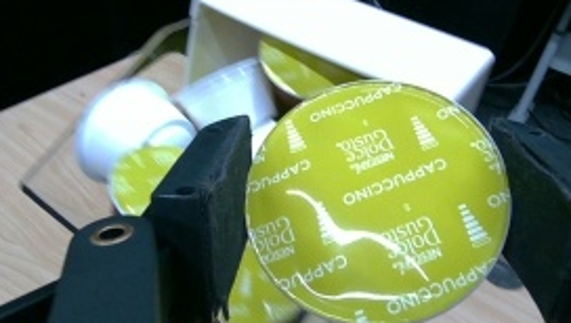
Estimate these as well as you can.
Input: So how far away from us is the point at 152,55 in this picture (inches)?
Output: Roughly 8.6 inches.
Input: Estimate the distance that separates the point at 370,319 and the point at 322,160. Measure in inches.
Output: Roughly 1.3 inches.
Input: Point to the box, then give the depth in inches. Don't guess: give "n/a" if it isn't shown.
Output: 339,28, 8.5 inches
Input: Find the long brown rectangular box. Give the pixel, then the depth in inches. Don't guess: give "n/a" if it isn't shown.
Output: n/a
